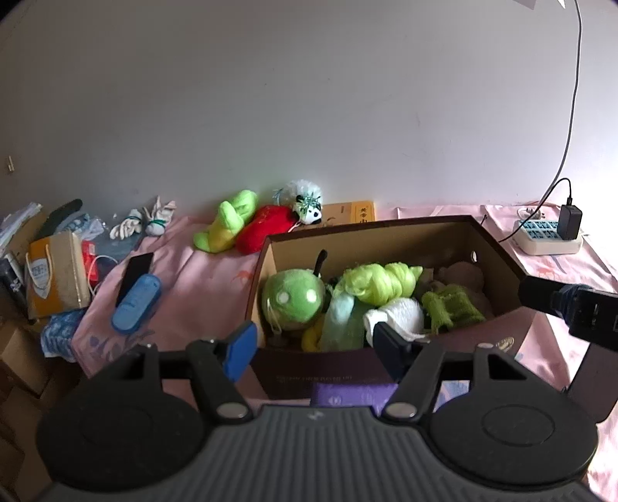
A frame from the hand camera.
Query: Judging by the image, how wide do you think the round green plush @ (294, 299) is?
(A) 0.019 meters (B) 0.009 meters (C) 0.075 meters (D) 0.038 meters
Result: C
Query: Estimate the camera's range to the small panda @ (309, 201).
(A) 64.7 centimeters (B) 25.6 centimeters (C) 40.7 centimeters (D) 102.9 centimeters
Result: A
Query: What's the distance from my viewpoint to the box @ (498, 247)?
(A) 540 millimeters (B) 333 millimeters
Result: B
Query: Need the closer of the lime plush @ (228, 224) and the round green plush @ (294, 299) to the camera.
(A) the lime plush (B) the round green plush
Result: B
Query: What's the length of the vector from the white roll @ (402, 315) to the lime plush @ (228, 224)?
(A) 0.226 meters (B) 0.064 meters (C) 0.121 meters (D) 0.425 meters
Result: D
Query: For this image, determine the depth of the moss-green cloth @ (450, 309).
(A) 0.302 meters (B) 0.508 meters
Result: A
